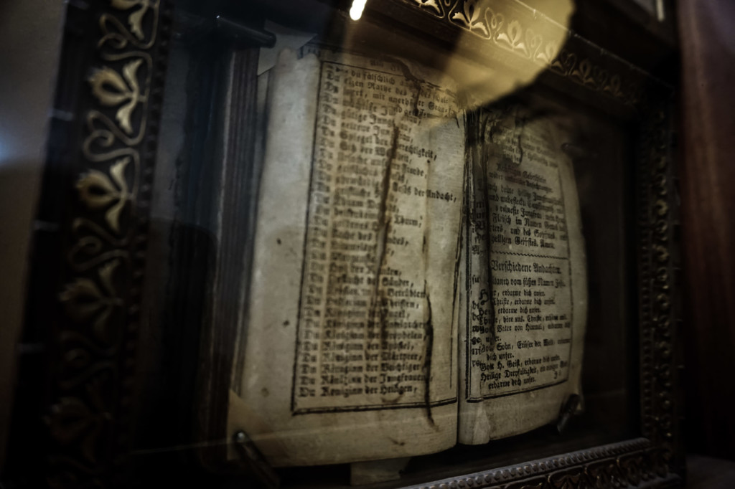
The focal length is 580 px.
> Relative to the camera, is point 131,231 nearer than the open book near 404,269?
Yes.
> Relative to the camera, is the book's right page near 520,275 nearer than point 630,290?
Yes.
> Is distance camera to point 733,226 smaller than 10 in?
No.
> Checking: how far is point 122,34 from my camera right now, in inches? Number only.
7.1
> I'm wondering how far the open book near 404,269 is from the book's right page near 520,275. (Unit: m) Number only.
0.068
